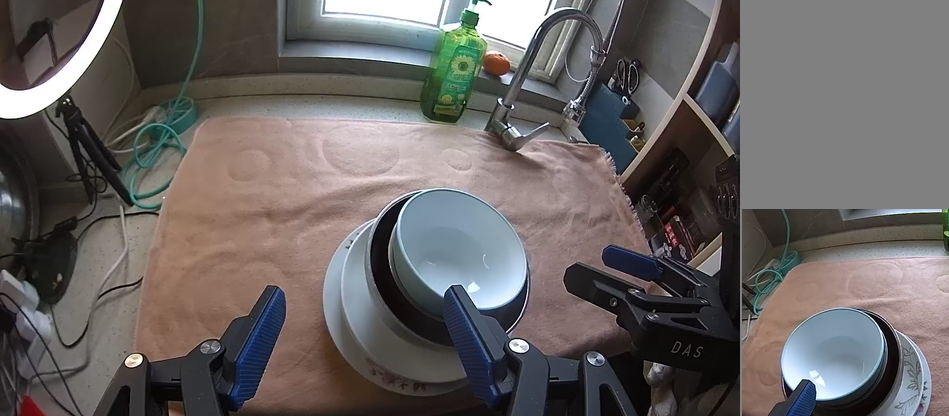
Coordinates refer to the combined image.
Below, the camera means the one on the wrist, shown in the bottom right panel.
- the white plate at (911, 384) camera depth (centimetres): 22.7
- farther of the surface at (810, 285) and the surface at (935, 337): surface at (810, 285)
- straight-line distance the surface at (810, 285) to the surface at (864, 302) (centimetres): 18.0
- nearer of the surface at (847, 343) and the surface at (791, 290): surface at (847, 343)
